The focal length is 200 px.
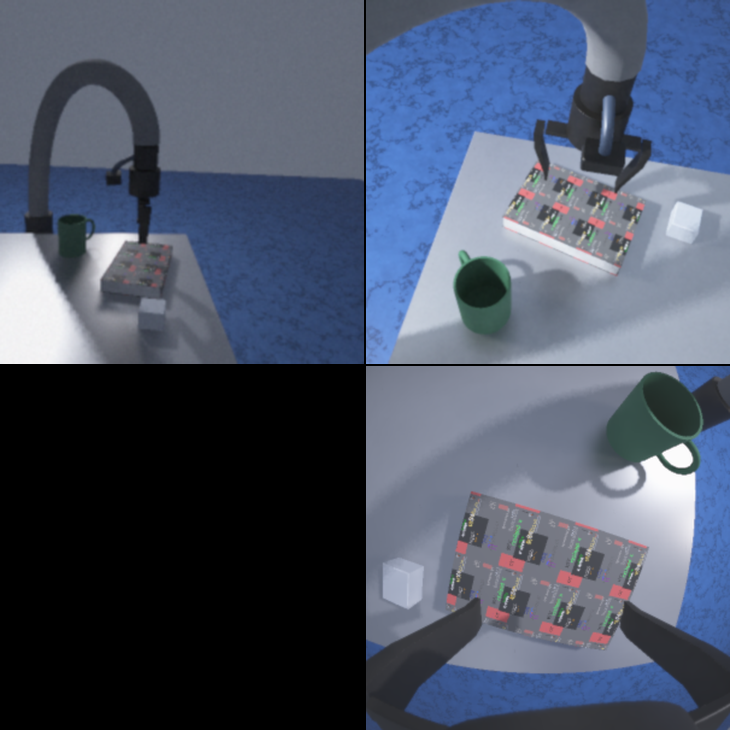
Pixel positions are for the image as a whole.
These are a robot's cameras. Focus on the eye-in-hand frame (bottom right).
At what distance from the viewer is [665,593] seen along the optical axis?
0.862 feet

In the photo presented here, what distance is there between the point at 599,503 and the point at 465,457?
0.572 ft

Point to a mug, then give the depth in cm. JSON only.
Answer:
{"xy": [646, 433], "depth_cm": 15.4}

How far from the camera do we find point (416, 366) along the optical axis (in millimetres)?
183

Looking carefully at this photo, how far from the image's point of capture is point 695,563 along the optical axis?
3.679ft

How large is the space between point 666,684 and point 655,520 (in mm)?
1861

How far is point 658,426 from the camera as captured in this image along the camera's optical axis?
0.14m

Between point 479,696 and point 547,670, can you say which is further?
point 479,696

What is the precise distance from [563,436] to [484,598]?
21.1 centimetres

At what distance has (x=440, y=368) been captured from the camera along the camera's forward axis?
0.19m

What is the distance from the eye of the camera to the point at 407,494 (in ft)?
0.72

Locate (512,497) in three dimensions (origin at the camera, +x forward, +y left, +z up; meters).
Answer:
(0.230, 0.041, 0.058)

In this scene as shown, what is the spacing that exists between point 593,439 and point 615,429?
3.4 centimetres

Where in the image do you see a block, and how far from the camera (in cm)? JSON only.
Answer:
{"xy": [402, 582], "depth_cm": 19.8}

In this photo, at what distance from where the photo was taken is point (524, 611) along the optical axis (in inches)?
8.64

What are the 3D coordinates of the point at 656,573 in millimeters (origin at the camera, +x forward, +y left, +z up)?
(257, -153, -37)

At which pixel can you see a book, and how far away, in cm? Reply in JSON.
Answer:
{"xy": [542, 573], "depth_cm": 21.4}

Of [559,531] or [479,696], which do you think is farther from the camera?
[479,696]

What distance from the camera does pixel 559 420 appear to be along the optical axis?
218mm
